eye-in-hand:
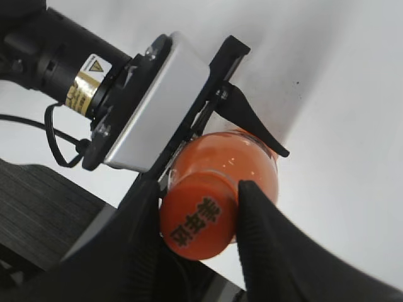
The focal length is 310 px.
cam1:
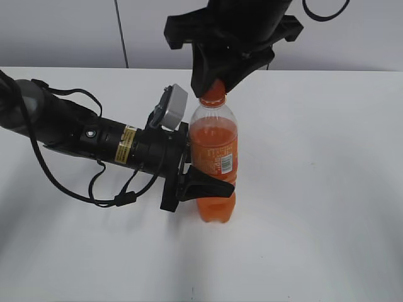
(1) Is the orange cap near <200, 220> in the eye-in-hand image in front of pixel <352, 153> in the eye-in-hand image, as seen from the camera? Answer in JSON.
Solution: {"value": true}
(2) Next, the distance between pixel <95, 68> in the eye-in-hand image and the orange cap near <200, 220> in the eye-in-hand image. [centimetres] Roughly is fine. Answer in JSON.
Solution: {"value_cm": 14}
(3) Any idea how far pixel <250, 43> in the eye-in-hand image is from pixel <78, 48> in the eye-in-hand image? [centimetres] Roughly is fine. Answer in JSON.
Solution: {"value_cm": 19}
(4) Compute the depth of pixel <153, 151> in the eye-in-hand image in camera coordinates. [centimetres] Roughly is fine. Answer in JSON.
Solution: {"value_cm": 15}
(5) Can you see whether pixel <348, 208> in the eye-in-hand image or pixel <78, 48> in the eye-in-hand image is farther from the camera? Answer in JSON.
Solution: {"value": "pixel <348, 208> in the eye-in-hand image"}
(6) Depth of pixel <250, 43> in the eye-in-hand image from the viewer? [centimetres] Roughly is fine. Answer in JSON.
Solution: {"value_cm": 33}
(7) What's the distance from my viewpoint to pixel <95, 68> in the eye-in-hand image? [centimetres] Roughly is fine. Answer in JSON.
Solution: {"value_cm": 20}
